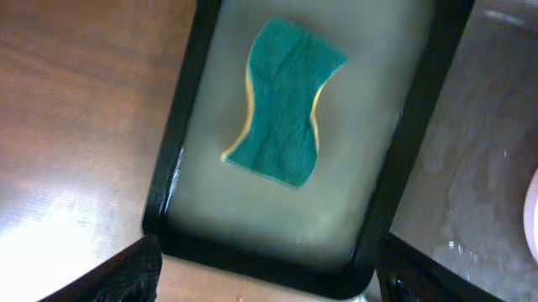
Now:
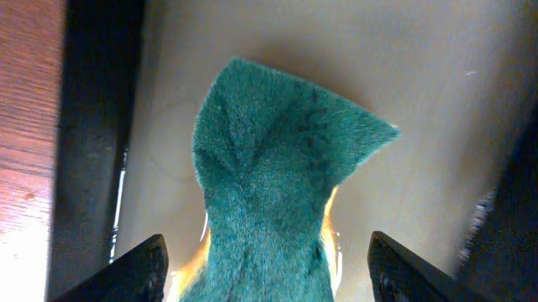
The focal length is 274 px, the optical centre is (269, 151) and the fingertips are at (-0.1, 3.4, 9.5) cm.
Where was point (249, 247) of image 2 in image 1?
[272, 120]
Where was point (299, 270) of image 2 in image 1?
[299, 128]
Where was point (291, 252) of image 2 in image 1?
[295, 119]
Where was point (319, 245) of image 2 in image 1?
[309, 120]
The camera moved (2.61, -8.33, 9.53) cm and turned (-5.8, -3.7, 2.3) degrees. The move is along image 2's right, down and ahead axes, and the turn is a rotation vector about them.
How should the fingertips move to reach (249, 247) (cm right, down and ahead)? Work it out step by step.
In image 1: (272, 120)
Lens distortion: small
Corrected for the turn = (272, 120) rotated by (5.8, 3.7, -2.3) degrees = (288, 91)
Parallax in y = 91 - 247 = -156 px
Pixels from centre = 91 - 151 = -60 px
Depth = (focal length × move down - pixels from centre × move ahead) / parallax = (274 × (-8.33) - (-60) × 9.53) / (-156) = (-2282.42 - (-571.8)) / (-156) = -1710.62 / (-156) = 11.0 cm
Right of the camera = (x - centre x) × depth / focal length = (249 - 269) × 11.0 / 274 = -0.8 cm
Down from the camera = (y - centre y) × depth / focal length = (247 - 151) × 11.0 / 274 = 3.9 cm
From the fingertips = (right, down, depth) - fingertips = (-0.8, 3.9, 11.0) - (-0.1, 3.4, 9.5) = (-0.7, 0.5, 1.5) cm
Between the fingers? maybe
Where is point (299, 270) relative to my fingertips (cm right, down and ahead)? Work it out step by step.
In image 1: (299, 128)
Lens distortion: small
Corrected for the turn = (299, 128) rotated by (5.8, 3.7, -2.3) degrees = (316, 98)
Parallax in y = 98 - 270 = -172 px
Pixels from centre = 98 - 151 = -53 px
Depth = (focal length × move down - pixels from centre × move ahead) / parallax = (274 × (-8.33) - (-53) × 9.53) / (-172) = (-2282.42 - (-505.09)) / (-172) = -1777.33 / (-172) = 10.3 cm
Right of the camera = (x - centre x) × depth / focal length = (299 - 269) × 10.3 / 274 = 1.1 cm
Down from the camera = (y - centre y) × depth / focal length = (270 - 151) × 10.3 / 274 = 4.5 cm
From the fingertips = (right, down, depth) - fingertips = (1.1, 4.5, 10.3) - (-0.1, 3.4, 9.5) = (1.2, 1.1, 0.8) cm
Between the fingers? maybe
